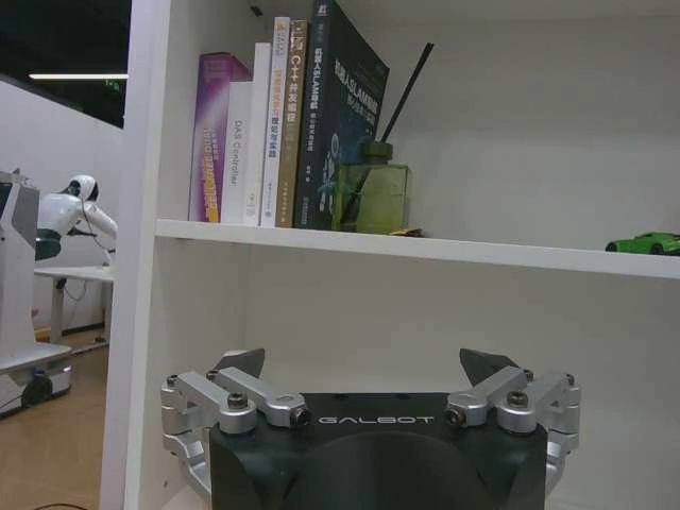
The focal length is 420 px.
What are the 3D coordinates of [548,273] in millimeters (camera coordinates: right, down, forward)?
(289, 19, 570)

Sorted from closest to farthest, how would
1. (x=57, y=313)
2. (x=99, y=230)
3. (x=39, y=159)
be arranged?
(x=99, y=230), (x=57, y=313), (x=39, y=159)

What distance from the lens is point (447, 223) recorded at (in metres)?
0.601

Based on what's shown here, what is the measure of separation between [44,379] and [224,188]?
2537mm

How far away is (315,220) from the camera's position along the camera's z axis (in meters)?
0.460

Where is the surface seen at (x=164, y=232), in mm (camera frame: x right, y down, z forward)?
(-185, -30, 440)

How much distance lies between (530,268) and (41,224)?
2.717 metres

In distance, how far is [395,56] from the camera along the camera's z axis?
0.613 metres

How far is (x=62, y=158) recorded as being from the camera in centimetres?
367.9

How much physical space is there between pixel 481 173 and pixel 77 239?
162.25 inches

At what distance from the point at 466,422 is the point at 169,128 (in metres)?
0.439

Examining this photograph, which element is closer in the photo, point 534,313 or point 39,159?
point 534,313

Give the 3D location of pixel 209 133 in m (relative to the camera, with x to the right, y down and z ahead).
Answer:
(-0.152, -0.149, 0.488)

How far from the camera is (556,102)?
565mm

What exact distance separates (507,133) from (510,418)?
541mm

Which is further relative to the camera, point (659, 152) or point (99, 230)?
point (99, 230)

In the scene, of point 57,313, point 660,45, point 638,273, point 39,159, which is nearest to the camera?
point 638,273

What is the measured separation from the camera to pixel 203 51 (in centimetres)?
49.7

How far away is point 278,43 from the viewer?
1.510 feet

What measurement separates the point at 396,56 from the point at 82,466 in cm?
207.1

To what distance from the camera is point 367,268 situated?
2.050ft

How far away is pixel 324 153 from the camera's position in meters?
0.467

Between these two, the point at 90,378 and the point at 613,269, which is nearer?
the point at 613,269
